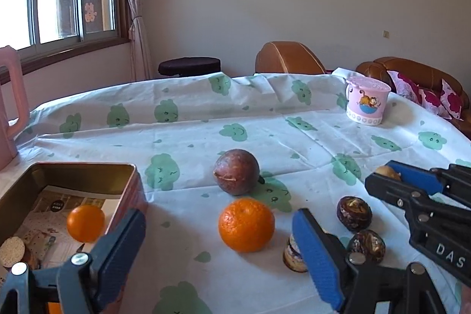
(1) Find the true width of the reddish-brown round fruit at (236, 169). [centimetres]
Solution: about 4.6 centimeters
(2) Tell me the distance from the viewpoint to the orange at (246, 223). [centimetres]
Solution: about 16.9 centimeters
